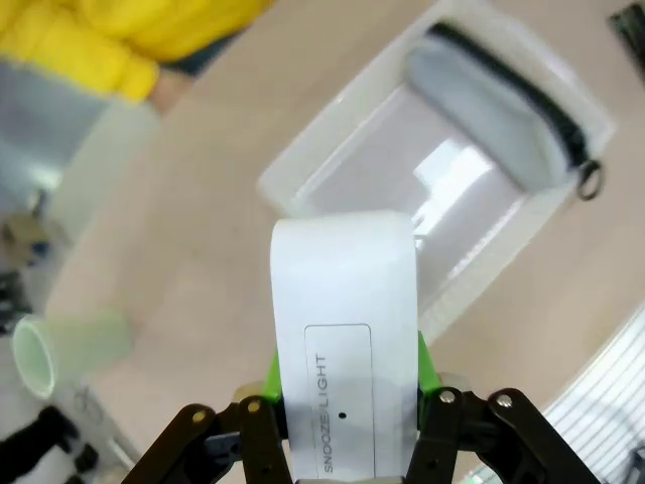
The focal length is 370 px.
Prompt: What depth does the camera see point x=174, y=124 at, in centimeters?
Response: 44.3 centimeters.

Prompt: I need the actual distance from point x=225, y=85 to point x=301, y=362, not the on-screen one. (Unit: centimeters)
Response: 41.8 centimeters.

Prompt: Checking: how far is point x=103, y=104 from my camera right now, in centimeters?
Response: 154.3 centimeters.

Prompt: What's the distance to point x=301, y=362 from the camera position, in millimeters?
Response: 110 millimeters.

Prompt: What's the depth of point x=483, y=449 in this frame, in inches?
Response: 3.7 inches.

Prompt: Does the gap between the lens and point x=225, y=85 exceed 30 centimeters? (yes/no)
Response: Yes.

